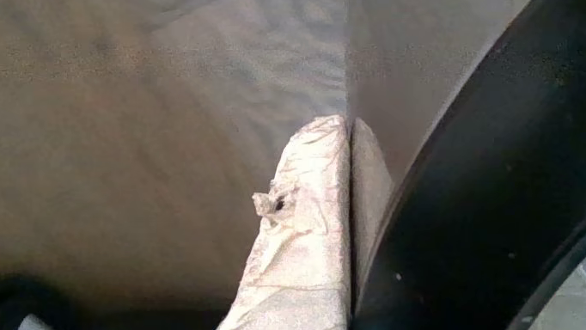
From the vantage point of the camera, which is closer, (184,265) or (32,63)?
(32,63)

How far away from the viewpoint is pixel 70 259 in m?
0.535

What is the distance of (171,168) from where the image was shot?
0.475m

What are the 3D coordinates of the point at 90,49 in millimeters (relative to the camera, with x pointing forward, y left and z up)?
(415, 143, 82)

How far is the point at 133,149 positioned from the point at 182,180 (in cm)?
4.8

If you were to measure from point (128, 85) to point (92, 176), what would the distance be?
0.094 m

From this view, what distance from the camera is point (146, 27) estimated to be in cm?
40.4

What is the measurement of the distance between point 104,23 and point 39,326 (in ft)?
0.982

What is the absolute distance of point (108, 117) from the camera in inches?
17.53

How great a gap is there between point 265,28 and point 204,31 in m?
0.044

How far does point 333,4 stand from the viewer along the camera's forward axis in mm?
396

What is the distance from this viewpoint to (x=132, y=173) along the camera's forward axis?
476mm

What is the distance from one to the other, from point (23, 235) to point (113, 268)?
82 millimetres

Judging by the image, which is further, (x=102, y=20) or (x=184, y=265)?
(x=184, y=265)

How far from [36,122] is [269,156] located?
7.09 inches

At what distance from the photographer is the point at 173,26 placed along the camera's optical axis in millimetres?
404

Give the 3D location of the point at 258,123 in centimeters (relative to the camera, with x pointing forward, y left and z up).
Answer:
(45.0, 2.6, 3.3)

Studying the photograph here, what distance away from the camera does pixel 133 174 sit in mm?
477

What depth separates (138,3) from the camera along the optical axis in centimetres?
39.5

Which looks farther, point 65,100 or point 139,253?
point 139,253

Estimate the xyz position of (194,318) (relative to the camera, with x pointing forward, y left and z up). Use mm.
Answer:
(526, 89, -142)
